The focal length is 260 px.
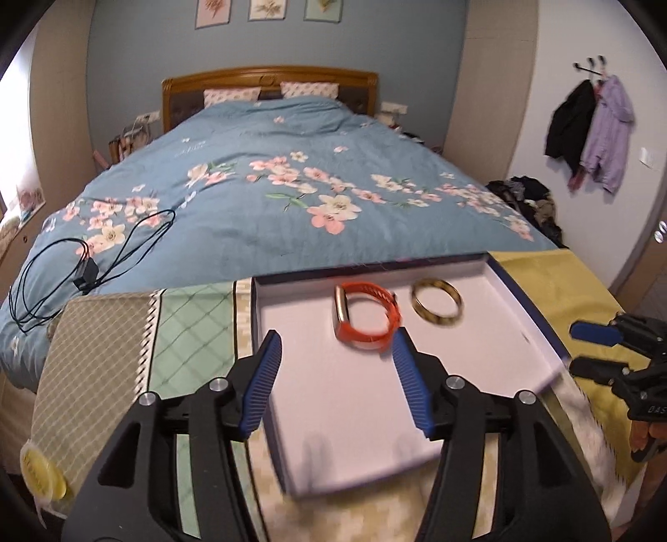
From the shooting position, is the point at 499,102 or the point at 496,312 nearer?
the point at 496,312

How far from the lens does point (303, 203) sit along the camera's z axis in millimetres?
499

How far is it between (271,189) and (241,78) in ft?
5.664

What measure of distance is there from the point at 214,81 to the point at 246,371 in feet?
7.223

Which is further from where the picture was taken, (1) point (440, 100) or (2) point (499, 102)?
(1) point (440, 100)

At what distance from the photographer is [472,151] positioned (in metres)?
1.925

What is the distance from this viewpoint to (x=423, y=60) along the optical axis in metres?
1.670

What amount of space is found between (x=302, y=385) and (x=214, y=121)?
165.3 cm

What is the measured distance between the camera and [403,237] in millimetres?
488

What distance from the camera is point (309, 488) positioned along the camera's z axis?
0.398 ft

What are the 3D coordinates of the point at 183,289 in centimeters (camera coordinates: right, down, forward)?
(-16.0, 2.2, 23.4)

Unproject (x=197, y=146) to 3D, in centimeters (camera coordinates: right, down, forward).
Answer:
(-54.3, -47.8, 81.2)

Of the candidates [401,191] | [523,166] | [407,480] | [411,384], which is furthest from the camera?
[523,166]

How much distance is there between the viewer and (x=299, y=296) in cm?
24.7

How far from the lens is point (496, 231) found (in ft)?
1.955

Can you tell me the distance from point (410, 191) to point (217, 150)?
2.120ft

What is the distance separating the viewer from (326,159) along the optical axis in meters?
0.847
